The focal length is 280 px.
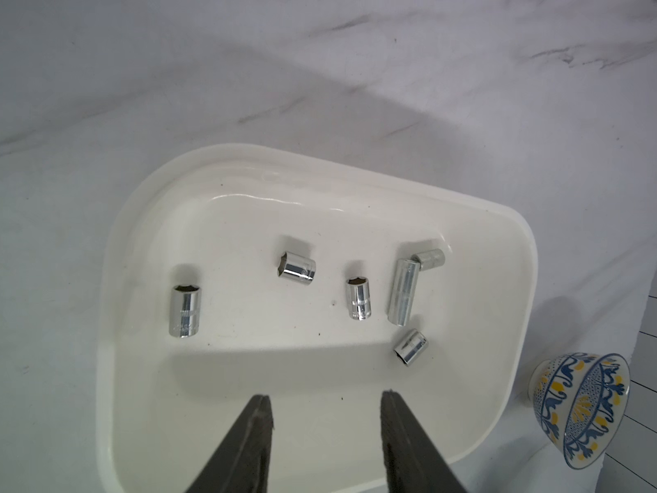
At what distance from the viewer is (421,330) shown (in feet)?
0.81

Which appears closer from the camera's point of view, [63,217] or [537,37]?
[63,217]

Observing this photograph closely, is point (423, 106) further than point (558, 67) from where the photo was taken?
No

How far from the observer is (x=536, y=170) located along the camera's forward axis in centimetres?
27.6

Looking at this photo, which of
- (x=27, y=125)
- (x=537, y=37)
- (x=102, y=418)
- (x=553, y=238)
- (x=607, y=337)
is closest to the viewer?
(x=102, y=418)

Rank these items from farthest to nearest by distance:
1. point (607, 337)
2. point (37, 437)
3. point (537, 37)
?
point (607, 337), point (537, 37), point (37, 437)

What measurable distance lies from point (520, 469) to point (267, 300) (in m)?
0.43

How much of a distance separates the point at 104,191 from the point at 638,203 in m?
0.57

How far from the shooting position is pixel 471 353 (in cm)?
22.8

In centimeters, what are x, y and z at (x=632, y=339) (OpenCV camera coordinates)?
(45.9, 13.1, 44.3)

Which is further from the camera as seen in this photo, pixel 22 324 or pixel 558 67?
pixel 558 67

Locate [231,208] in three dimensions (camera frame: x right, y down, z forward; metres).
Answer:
(-0.058, -0.021, 0.163)

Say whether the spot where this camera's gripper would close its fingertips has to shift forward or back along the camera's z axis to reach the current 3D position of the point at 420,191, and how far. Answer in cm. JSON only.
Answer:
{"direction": "forward", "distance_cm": 4.5}

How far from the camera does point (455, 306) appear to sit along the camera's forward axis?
0.805 feet

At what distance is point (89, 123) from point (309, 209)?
123mm

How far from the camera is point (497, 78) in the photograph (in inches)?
9.24

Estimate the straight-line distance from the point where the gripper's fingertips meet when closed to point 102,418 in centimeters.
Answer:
8.0

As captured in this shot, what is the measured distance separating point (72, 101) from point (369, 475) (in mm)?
244

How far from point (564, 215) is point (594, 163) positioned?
6.5 cm

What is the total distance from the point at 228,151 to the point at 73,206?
0.10 meters

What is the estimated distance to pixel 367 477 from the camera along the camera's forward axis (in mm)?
162

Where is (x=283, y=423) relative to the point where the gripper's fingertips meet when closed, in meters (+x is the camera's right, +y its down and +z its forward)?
(-0.027, 0.064, 0.095)

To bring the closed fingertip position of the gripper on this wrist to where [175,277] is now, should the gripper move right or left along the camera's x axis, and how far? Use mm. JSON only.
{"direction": "left", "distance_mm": 85}

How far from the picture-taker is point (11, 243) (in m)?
0.12

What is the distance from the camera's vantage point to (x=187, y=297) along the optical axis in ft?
0.49

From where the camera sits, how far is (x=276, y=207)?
174mm

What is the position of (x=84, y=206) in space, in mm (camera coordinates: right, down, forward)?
(-125, -19, 134)
